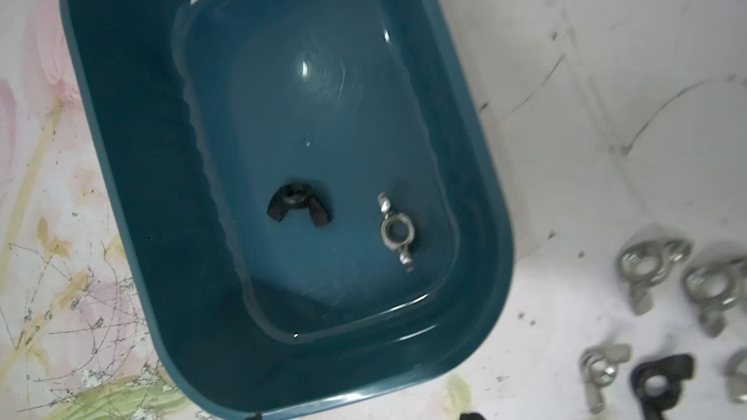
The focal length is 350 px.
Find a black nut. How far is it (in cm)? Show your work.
Pixel: (296, 191)
Edges: (271, 199), (325, 206)
Span in pixels = √((325 − 271)² + (206 − 199)²) = 54 px
True span ≈ 3.4 cm
Distance from the camera = focal length × true span / span in pixels = 350 × 3.4 / 54 = 22.0 cm
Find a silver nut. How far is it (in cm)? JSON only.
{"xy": [396, 231], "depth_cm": 19.7}
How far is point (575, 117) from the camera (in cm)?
17.8
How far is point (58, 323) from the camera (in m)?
0.263
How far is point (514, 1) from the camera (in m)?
0.183
